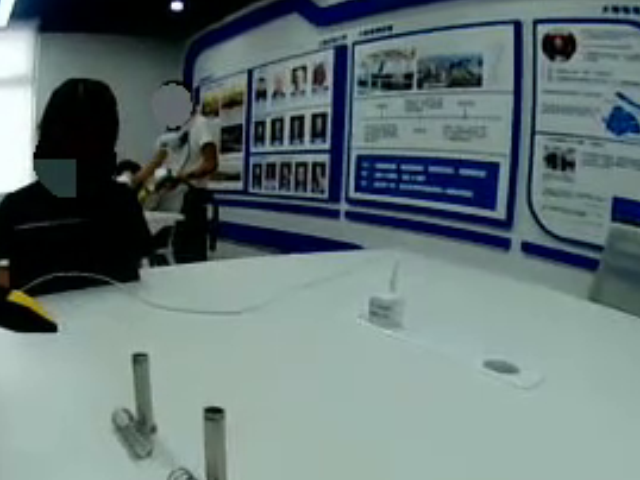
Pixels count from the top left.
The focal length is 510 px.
As far as I can tell, the point at (20,62) is 3.76 meters from the camera.
The point at (246,115) is at a depth of 4.05 meters.
The point at (246,115) and the point at (588,53) are 2.76 meters apart.
The estimated distance from the point at (296,421) to the point at (586,148) is 2.09 meters.
The distance between the lens and the point at (626,48) is 1.78 meters.
The estimated depth of the point at (534,96) from the camera is 2.16 meters.
Looking through the camera, the point at (588,53) is about 1.92 meters away.
